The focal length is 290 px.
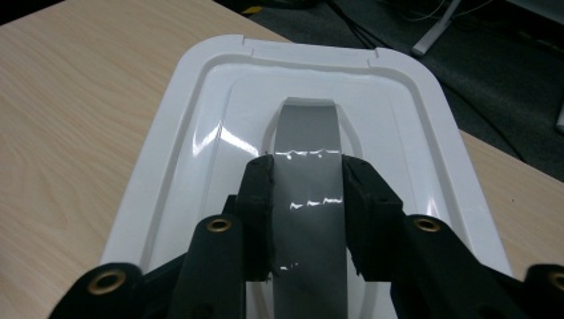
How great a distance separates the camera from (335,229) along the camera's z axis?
0.094 meters

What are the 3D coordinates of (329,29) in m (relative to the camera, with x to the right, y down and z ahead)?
(0.262, -0.704, 1.551)

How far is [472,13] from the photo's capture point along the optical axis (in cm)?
177.4

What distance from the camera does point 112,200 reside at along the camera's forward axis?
267mm

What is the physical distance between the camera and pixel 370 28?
5.246ft

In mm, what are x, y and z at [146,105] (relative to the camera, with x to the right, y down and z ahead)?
(-154, -63, 331)

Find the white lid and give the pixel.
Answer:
(165, 180)

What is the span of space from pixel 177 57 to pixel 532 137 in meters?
1.559

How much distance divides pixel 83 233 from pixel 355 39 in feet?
5.159

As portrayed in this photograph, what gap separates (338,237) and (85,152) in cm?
29.5

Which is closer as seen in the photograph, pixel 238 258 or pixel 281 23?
pixel 238 258

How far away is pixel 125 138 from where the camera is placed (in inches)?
11.97

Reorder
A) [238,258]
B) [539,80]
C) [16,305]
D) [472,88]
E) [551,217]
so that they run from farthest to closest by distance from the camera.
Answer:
[539,80], [472,88], [551,217], [16,305], [238,258]

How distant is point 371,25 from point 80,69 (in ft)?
5.294

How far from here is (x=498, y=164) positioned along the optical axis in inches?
13.83

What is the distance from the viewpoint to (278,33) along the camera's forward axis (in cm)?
147.5

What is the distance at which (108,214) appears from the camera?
26.0 centimetres

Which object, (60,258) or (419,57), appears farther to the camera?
(419,57)
